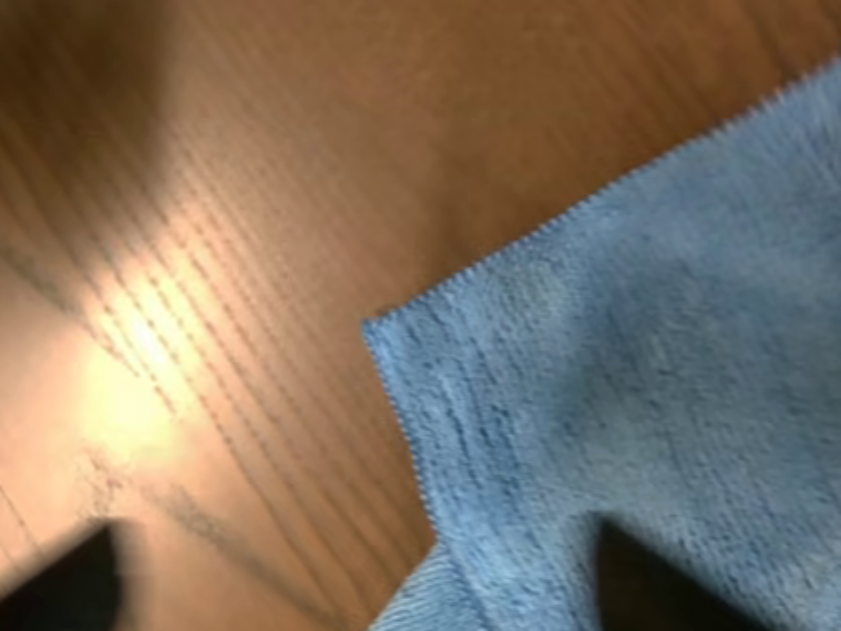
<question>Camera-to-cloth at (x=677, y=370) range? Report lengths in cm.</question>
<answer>17.3 cm</answer>
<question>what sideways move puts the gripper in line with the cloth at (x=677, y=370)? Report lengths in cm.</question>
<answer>Right by 9.3 cm</answer>
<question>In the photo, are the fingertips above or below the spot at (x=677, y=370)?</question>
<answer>Below</answer>
